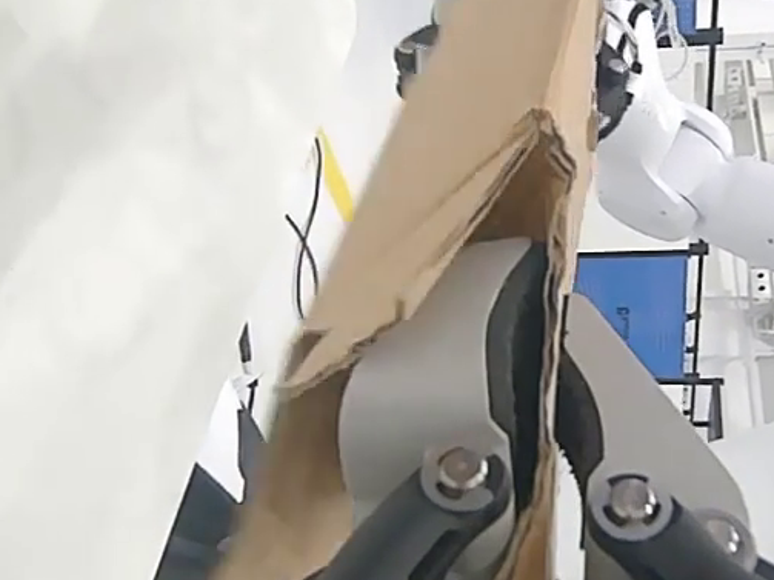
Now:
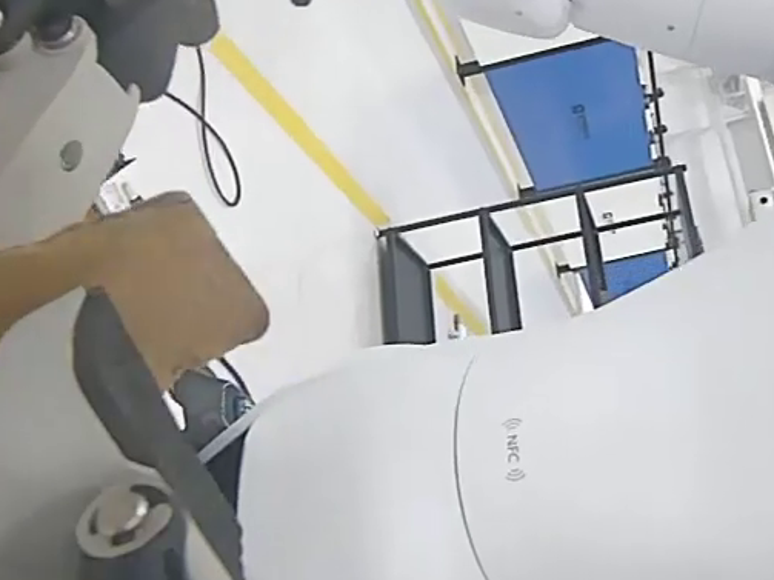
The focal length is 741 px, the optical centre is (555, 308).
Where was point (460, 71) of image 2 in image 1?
hidden
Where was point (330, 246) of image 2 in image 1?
hidden
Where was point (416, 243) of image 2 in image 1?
hidden
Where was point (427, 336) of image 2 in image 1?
hidden
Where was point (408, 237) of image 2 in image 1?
hidden
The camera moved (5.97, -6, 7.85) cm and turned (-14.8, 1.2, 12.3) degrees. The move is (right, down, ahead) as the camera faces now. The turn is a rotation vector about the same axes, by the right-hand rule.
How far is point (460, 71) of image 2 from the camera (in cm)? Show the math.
Match in image 1: hidden, so can't triangulate
Depth ≈ 403.4 cm
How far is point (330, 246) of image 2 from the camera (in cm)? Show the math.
Match in image 1: hidden, so can't triangulate
Depth ≈ 214.8 cm
